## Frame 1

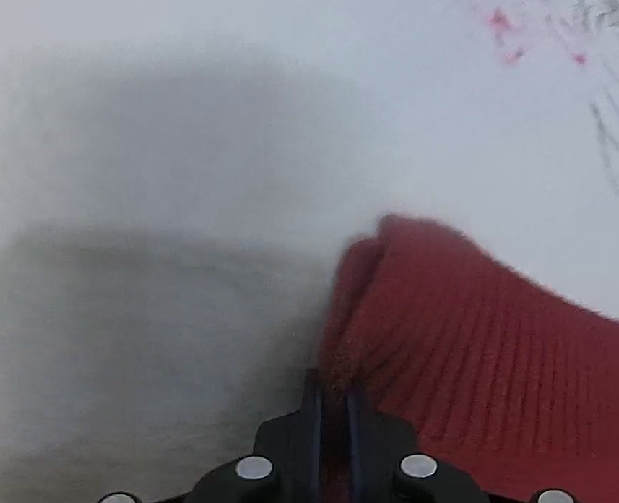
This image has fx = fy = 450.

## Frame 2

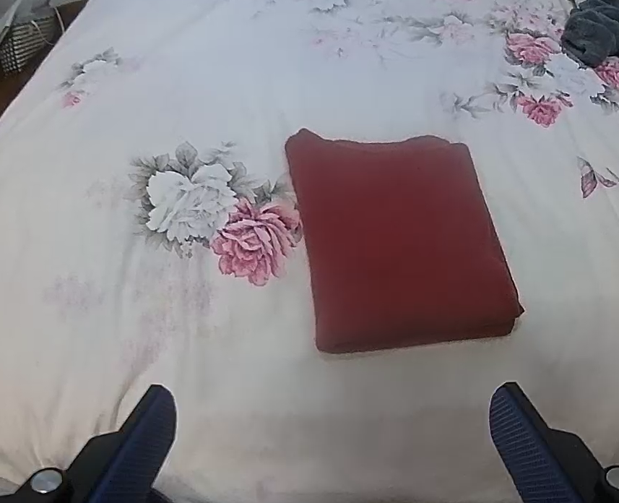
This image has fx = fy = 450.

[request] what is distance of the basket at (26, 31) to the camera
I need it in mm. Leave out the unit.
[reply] 1785
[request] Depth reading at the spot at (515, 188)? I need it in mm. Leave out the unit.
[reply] 592
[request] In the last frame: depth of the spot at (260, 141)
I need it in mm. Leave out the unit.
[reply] 661
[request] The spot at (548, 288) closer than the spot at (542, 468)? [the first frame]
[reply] No.
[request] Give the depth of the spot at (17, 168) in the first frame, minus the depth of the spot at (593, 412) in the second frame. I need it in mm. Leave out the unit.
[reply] -309
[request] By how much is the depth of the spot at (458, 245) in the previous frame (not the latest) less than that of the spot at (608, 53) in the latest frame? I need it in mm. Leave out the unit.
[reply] 619
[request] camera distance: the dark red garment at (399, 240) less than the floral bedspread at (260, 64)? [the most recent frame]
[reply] Yes.
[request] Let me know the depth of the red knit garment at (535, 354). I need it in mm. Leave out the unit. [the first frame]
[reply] 158
